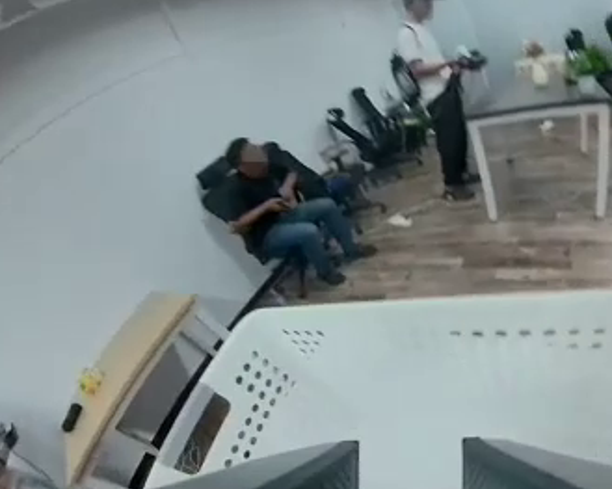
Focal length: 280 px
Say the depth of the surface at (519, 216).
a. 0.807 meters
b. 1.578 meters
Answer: b
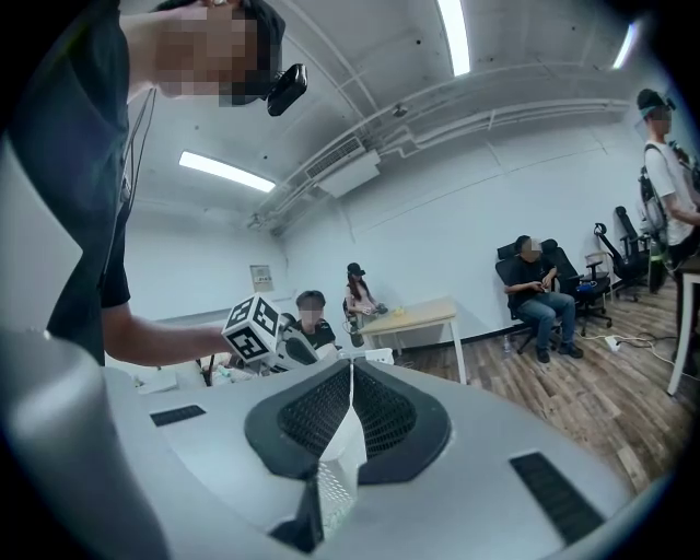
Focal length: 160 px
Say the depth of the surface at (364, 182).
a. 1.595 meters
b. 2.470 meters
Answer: b
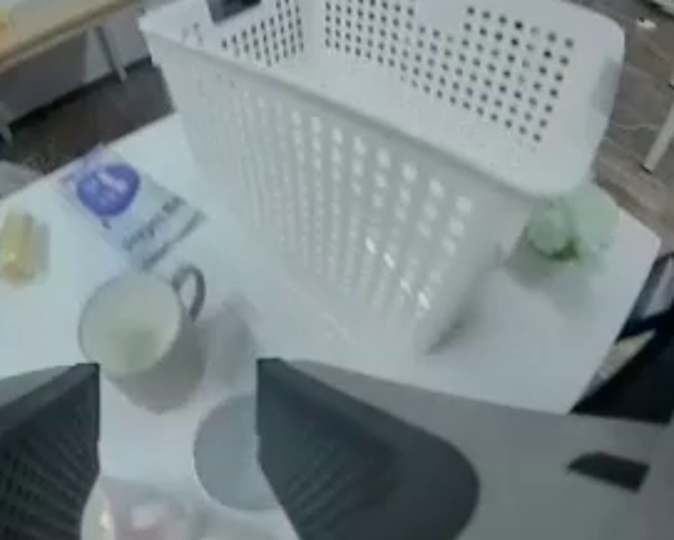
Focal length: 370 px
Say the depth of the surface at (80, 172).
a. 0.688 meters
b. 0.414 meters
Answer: b
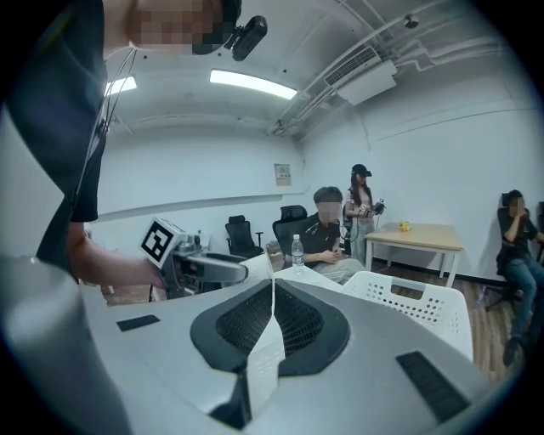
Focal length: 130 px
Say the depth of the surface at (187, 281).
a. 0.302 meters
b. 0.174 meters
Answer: b
